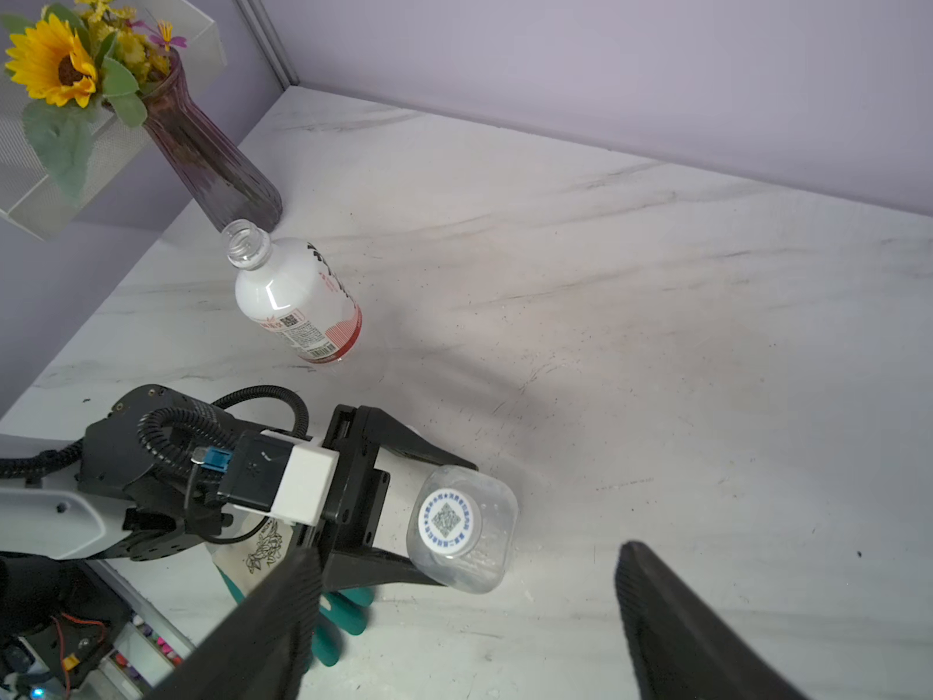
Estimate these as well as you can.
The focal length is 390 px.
how far sideways is the white bottle cap seen at (449, 521) from the tool tip 9 millimetres to the left
How far should I advance the hand so its fingertips are level with the white bottle cap seen at (449, 521)? About 79 millimetres
